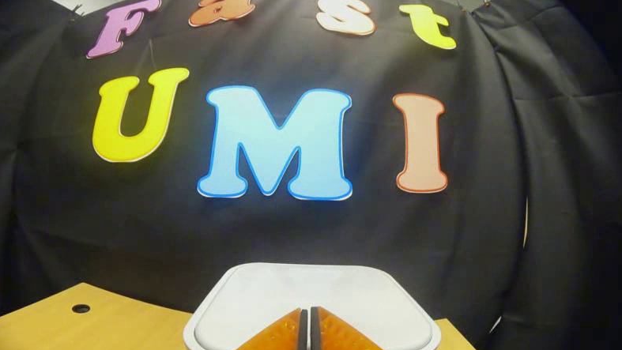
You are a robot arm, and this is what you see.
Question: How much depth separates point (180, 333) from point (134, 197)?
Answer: 0.113 metres

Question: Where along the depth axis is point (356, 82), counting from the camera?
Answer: 0.593 metres

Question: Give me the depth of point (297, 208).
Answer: 0.549 metres

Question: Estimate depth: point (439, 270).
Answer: 0.577 metres

